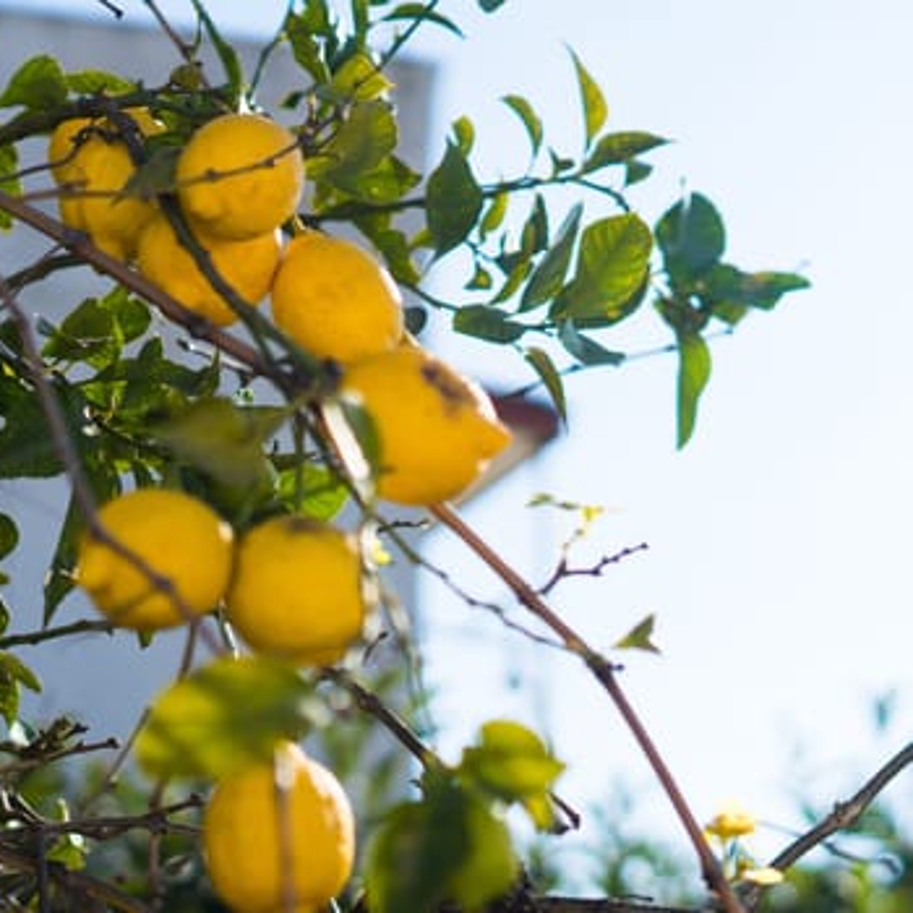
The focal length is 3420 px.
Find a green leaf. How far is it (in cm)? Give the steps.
Pixel: (225, 718)
Edge pixels: (134, 752), (311, 687)
Span in the image = sqrt((311 - 134)**2 + (752 - 687)**2) = 189 px
Physical span ~ 7.0 cm
Depth = focal length * physical span / span in the image = 3420 * 7.0 / 189 = 126.7 cm
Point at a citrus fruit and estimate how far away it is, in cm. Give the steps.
Pixel: (423, 423)
Edge pixels: (374, 356), (468, 486)
Span in the image = sqrt((468 - 374)**2 + (486 - 356)**2) = 160 px
Physical span ~ 6.9 cm
Depth = focal length * physical span / span in the image = 3420 * 6.9 / 160 = 147.5 cm
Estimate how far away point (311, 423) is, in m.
1.485
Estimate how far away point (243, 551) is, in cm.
147.0
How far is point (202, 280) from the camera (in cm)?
165.9
